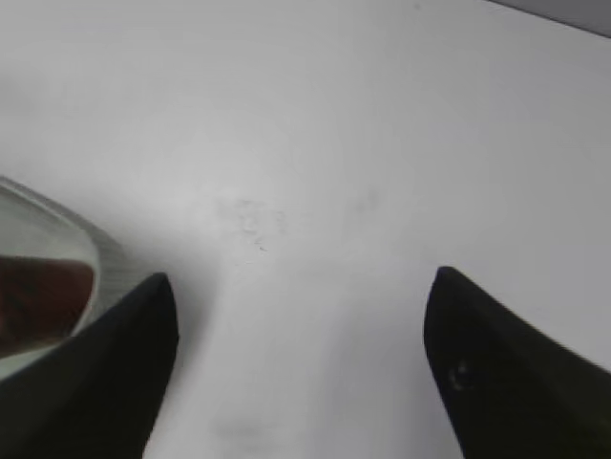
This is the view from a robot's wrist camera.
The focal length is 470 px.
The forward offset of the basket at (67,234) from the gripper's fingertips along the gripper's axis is 27.5 cm.
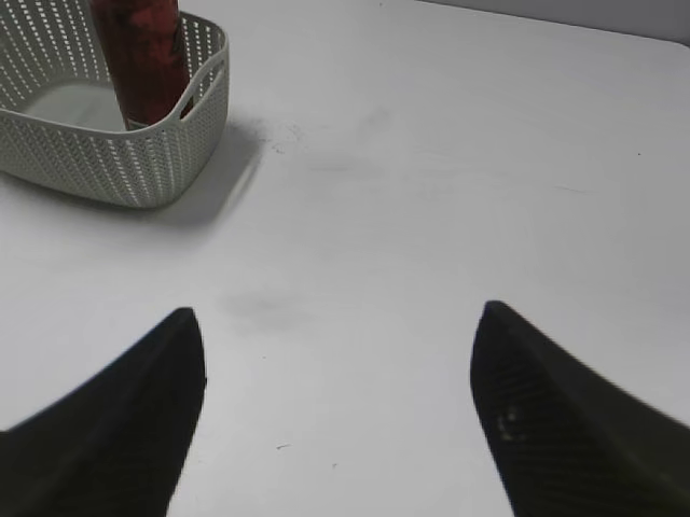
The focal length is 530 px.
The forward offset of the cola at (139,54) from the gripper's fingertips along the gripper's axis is 28.4 cm.
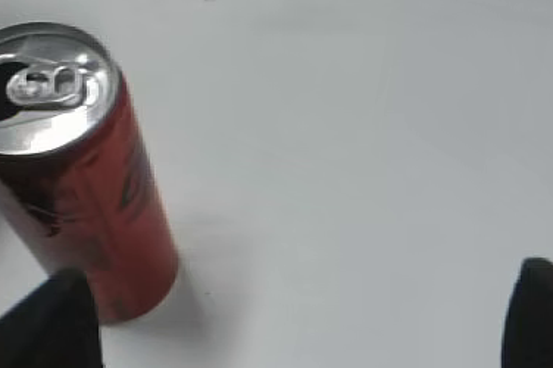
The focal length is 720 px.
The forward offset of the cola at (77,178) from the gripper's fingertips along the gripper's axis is 11.0 cm.
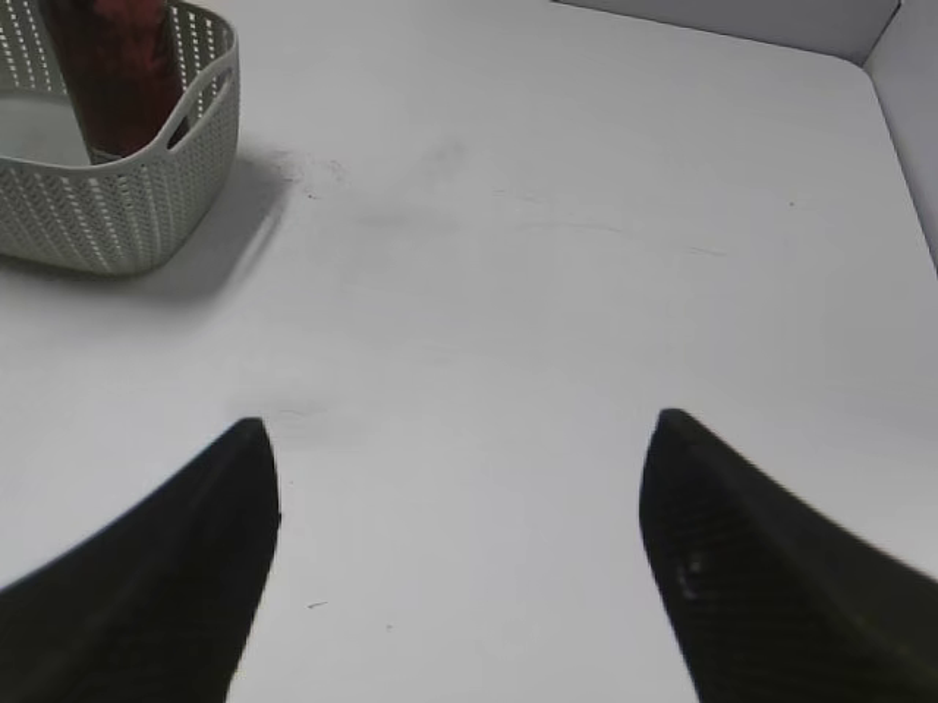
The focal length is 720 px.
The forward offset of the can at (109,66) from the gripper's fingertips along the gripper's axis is 27.5 cm.
